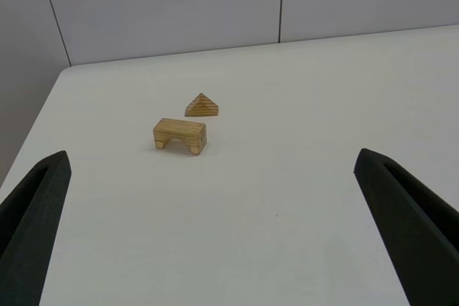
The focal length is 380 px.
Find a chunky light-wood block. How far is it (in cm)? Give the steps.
Location: (186, 130)
Edges: (153, 133), (206, 139)
Size in pixels = √((206 − 153)² + (139 − 133)²) = 53 px
True size ≈ 6.6 cm
Depth = focal length × true size / size in pixels = 380 × 6.6 / 53 = 47.3 cm
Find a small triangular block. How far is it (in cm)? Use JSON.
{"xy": [201, 109], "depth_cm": 54.4}
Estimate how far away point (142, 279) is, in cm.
34.8
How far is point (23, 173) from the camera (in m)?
0.48
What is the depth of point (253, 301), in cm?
32.2
